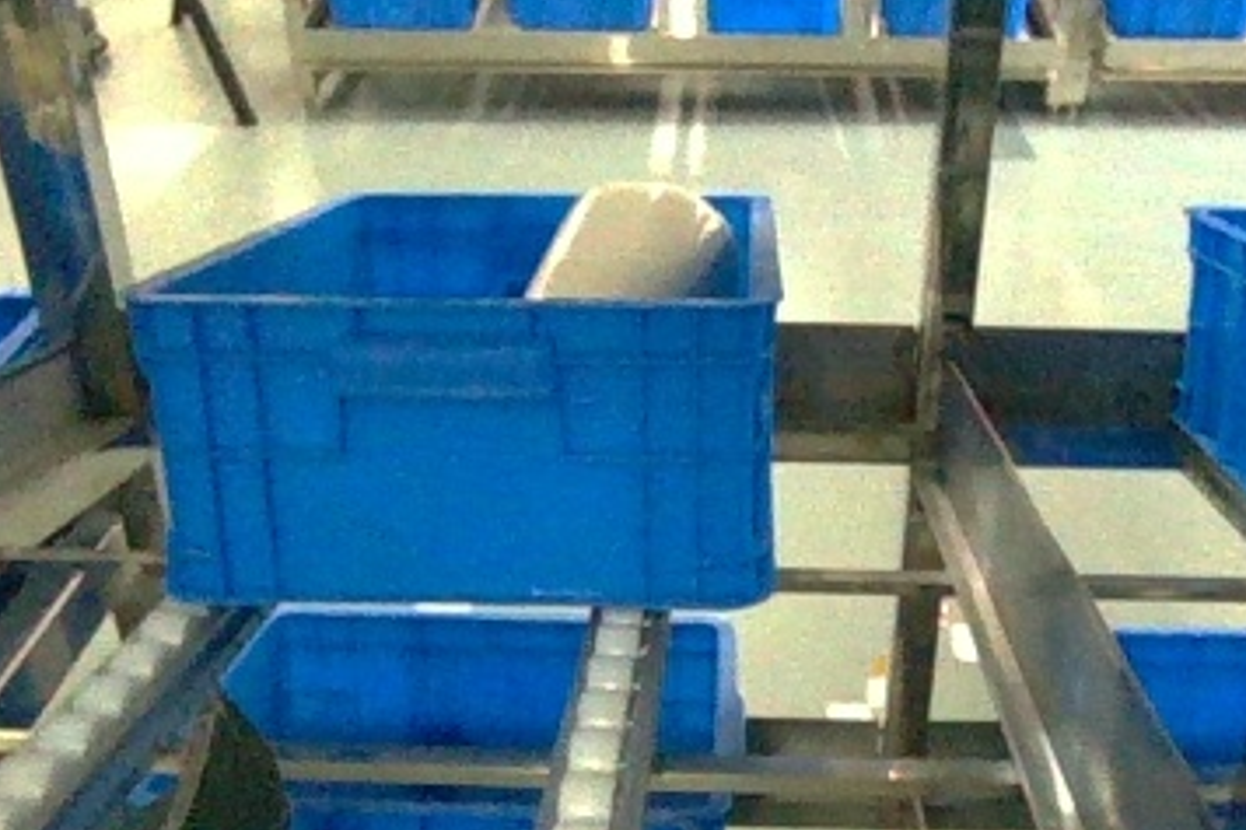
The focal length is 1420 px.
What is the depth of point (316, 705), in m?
1.317
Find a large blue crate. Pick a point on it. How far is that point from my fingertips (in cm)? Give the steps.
Where the fingertips would meet: pixel (876, 783), depth ~ 10.0 cm
Large blue crate: pixel (386, 432), depth ~ 70.3 cm
Forward = object depth - fingertip depth = 70.3 - 10.0 = 60.3 cm
Right of the fingertips ~ -19.1 cm
Down from the fingertips ~ -3.8 cm
Distance = sqrt(forward**2 + right**2 + down**2) = sqrt(60.3**2 + (-19.1)**2 + (-3.8)**2) = 63.4 cm
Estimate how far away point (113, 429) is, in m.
1.111
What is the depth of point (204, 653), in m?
0.736
